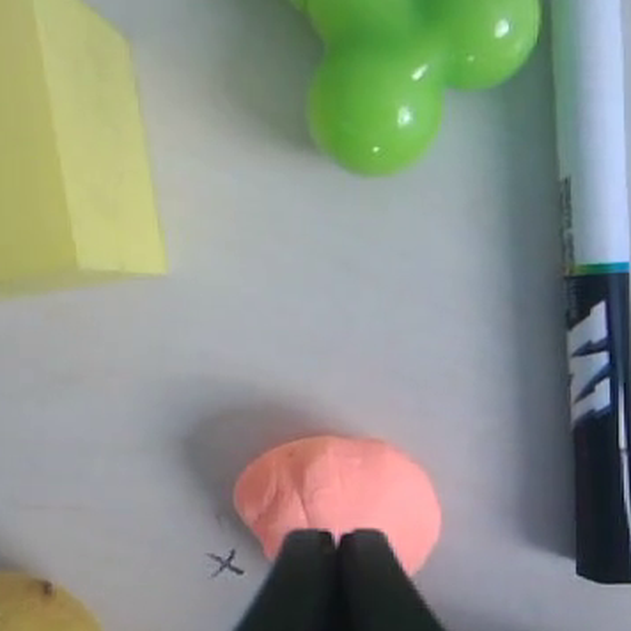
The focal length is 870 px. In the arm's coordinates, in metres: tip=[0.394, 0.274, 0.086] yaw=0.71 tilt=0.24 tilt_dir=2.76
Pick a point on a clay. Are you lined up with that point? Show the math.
Clay: pixel (339, 488)
Going straight down, the gripper lands at: (371, 440)
Gap right in the image ≈ -0.007 m
Gap up in the image ≈ -0.011 m
Image right, in the arm's axes = (cos(yaw), sin(yaw)) = (cos(0.71), sin(0.71)) = (0.758, 0.652)
Image up, in the arm's axes = (-sin(yaw), cos(yaw)) = (-0.652, 0.758)
Move = gap right × image right + gap up × image up = -0.007 × (0.758, 0.652) + (-0.011) × (-0.652, 0.758) = (0.002, -0.013) m
Target = tip + move = (0.394, 0.274) + (0.002, -0.013) = (0.396, 0.261) m
Distance to move = √(0.002² + (-0.013)²) = 0.013 m
Lined up (within 0.02 m)? 0.013 < 0.02, so yes
